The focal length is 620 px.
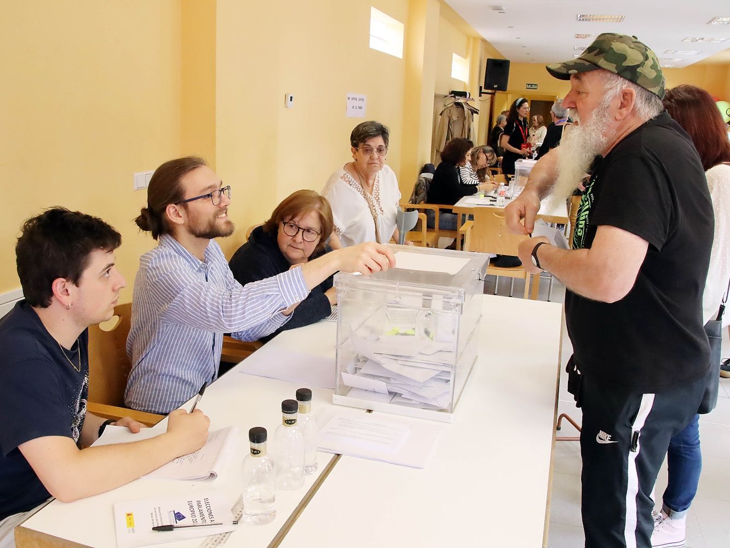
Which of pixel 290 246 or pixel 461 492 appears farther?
pixel 290 246

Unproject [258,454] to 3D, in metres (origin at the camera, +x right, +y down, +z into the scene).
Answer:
(-0.19, 0.33, 1.12)

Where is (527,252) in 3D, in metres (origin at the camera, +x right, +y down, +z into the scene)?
(0.48, -0.06, 1.83)

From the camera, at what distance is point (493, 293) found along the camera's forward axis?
5.63 meters

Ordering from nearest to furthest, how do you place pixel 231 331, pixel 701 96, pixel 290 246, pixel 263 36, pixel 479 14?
pixel 231 331 → pixel 701 96 → pixel 290 246 → pixel 263 36 → pixel 479 14

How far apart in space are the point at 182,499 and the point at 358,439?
436 mm

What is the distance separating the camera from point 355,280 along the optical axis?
164 cm

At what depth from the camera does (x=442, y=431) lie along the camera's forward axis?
1542 mm

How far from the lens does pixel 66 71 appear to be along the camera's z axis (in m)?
2.40

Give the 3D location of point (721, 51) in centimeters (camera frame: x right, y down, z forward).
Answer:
(777, -485, 1369)

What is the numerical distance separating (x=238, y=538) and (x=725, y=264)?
173 centimetres

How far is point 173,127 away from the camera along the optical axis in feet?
10.5

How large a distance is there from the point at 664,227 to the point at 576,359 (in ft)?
1.57

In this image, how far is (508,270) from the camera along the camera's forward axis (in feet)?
15.8

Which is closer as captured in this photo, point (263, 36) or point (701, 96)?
point (701, 96)

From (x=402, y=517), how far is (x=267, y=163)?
3.01 metres

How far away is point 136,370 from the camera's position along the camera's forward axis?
196 cm

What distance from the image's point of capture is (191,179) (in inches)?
79.2

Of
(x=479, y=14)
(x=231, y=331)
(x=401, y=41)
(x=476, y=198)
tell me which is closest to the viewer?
(x=231, y=331)

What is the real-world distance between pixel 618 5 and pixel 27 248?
8.89 m

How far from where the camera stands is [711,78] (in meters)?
17.2

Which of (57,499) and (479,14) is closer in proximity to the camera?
(57,499)

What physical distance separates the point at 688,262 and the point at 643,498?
2.25 feet
